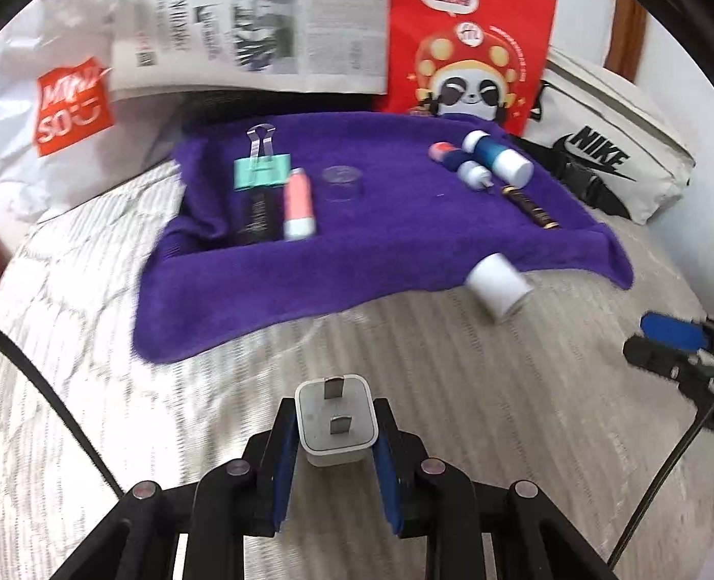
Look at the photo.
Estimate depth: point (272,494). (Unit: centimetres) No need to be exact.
About 6 centimetres from the camera.
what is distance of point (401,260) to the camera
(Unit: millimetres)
Around 164 millimetres.
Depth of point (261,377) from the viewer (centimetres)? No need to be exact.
Maybe 14 centimetres.
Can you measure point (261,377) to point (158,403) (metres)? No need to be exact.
My estimate is 0.06 metres.
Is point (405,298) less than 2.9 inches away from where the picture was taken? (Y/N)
N
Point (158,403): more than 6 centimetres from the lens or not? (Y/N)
Y
